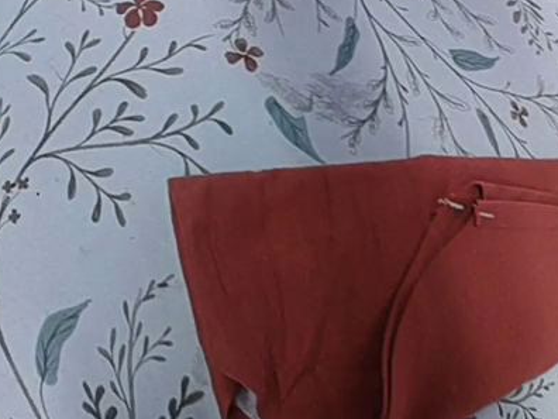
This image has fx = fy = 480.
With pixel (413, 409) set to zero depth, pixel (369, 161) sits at 3.9 centimeters.
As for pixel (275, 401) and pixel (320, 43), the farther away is pixel (320, 43).
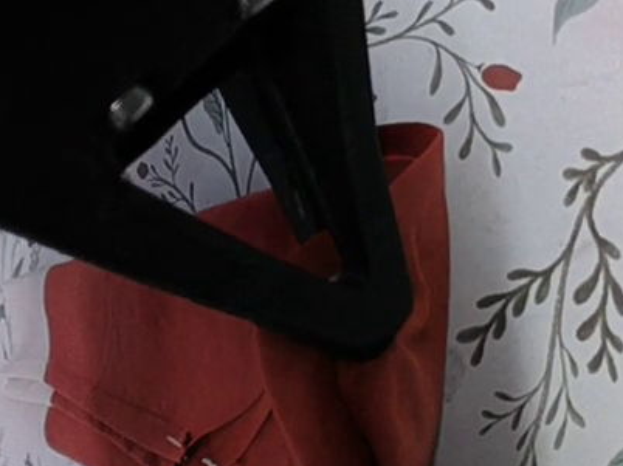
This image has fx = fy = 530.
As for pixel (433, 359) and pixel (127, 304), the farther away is pixel (127, 304).
